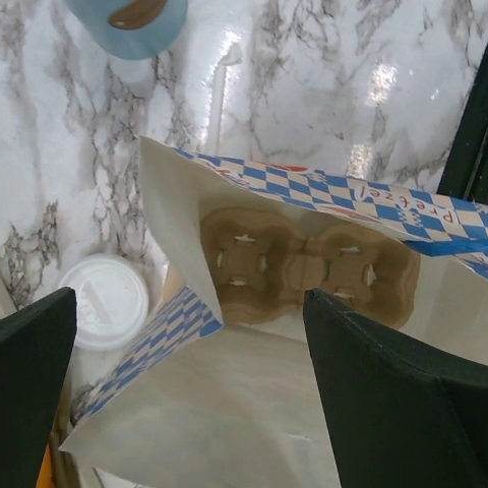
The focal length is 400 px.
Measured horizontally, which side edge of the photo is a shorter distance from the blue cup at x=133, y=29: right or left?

Left

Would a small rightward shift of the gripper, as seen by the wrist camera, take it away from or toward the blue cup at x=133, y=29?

Away from

